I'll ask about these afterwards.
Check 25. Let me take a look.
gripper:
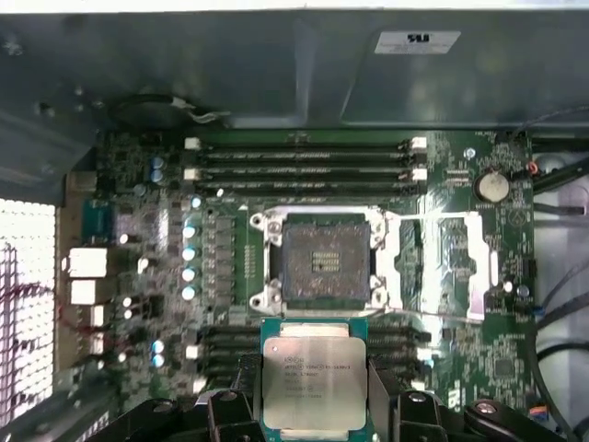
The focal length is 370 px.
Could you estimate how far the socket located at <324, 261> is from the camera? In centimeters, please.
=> By my estimate, the socket located at <324, 261> is 24.7 cm from the camera.
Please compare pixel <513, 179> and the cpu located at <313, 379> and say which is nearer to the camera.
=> Weighing pixel <513, 179> against the cpu located at <313, 379> for camera distance, the nearer is the cpu located at <313, 379>.
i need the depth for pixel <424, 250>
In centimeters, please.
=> In camera coordinates, pixel <424, 250> has a depth of 24.9 cm.
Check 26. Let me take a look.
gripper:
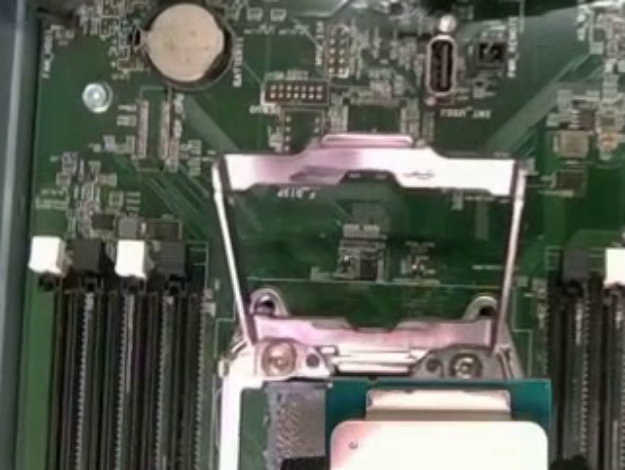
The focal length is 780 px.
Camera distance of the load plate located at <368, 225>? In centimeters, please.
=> The estimated depth of the load plate located at <368, 225> from the camera is 19.8 cm.
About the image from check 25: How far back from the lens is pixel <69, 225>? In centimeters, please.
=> The camera sees pixel <69, 225> at a depth of 22.7 cm.
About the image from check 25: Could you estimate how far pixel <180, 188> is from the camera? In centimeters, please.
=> Pixel <180, 188> appears at a camera distance of 25.2 cm.
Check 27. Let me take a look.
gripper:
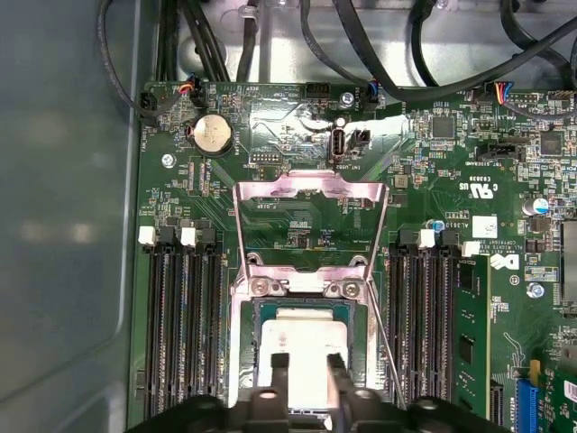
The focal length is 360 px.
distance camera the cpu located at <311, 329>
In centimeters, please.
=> Measured from the camera, the cpu located at <311, 329> is 17.8 cm away.
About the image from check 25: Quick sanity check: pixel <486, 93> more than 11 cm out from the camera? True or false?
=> true
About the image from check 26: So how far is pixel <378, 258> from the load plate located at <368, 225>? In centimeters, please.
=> As the crow flies, pixel <378, 258> to the load plate located at <368, 225> is 0.9 cm.
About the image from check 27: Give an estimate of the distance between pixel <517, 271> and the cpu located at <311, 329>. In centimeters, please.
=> Straight-line distance, pixel <517, 271> to the cpu located at <311, 329>: 11.3 cm.
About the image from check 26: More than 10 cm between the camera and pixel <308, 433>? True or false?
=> true
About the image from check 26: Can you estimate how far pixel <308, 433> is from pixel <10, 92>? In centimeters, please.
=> Going straight from pixel <10, 92> to pixel <308, 433> covers 11.3 cm.
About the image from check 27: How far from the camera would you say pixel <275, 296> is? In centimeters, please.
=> Looking through the camera, pixel <275, 296> is about 18.2 cm away.
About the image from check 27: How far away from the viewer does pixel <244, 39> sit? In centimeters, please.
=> The estimated depth of pixel <244, 39> from the camera is 20.9 cm.
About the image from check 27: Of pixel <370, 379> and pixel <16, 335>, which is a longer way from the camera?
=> Of pixel <370, 379> and pixel <16, 335>, the one sitting further away is pixel <370, 379>.
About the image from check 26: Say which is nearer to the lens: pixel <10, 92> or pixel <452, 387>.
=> Of pixel <10, 92> and pixel <452, 387>, the lower depth value goes to pixel <452, 387>.
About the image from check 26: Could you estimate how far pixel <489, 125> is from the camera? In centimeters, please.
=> Pixel <489, 125> has a depth from the camera of 19.4 cm.
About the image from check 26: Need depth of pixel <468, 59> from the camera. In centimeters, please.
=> The picture puts pixel <468, 59> at a depth of 19.3 cm.
